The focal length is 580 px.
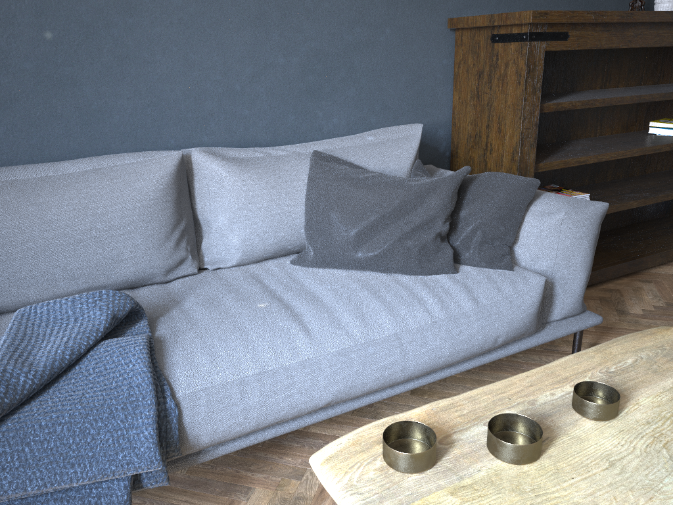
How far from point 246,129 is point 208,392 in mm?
1124

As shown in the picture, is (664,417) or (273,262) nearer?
(664,417)

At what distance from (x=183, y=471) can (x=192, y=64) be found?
129 centimetres

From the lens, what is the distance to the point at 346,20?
217cm

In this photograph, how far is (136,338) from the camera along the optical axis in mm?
1333

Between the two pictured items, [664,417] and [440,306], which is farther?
[440,306]

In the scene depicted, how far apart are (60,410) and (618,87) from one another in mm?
2885

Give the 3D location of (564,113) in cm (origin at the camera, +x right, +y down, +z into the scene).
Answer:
(109, -71, 279)

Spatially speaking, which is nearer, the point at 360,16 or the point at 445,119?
the point at 360,16

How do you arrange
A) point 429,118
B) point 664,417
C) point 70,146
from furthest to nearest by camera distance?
point 429,118
point 70,146
point 664,417

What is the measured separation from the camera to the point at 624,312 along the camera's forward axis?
2.43m

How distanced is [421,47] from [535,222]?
968 millimetres

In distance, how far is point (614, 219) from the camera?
3206 mm

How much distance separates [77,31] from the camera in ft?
5.80

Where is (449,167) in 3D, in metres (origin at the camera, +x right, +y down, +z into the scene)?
(0.51, -0.42, 2.61)

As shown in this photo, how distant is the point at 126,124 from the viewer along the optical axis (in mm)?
1911

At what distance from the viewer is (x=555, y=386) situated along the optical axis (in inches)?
36.5

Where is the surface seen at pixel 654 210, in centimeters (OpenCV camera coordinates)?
(183, -29, 336)

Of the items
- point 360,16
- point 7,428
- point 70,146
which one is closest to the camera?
point 7,428

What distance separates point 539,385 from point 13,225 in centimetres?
131

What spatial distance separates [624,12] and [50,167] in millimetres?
2078

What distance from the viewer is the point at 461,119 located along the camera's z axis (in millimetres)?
2457

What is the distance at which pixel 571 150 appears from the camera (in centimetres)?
258
